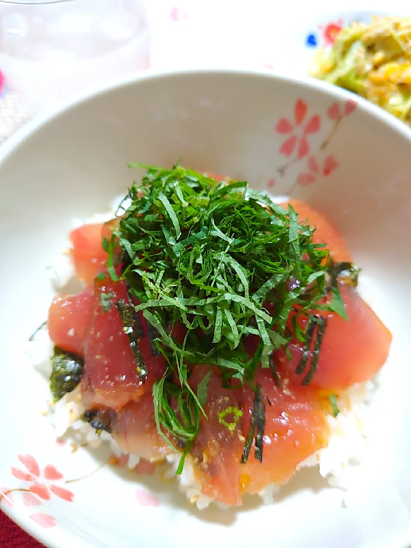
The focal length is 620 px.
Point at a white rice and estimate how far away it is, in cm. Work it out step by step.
Location: (81, 432)
Opposite edges: (32, 361), (358, 462)
Span in the image = √((358 - 32)² + (462 - 361)²) = 341 px
Actual span ≈ 11.0 cm
Distance from the camera = focal length × actual span / span in the image = 620 × 11.0 / 341 = 20.0 cm
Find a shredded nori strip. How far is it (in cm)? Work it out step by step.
Location: (132, 335)
Opposite edges: (122, 299), (144, 381)
Span in the image = √((144 - 122)² + (381 - 299)²) = 85 px
Actual span ≈ 2.6 cm
Distance from the camera = focal length × actual span / span in the image = 620 × 2.6 / 85 = 19.0 cm
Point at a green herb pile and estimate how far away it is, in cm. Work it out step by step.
Location: (215, 284)
Opposite edges: (195, 172), (246, 457)
Span in the image = √((246 - 195)² + (457 - 172)²) = 290 px
Actual span ≈ 8.8 cm
Distance from the camera = focal length × actual span / span in the image = 620 × 8.8 / 290 = 18.8 cm
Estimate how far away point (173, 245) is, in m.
0.187
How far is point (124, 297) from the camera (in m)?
0.196
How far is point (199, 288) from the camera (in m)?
0.182
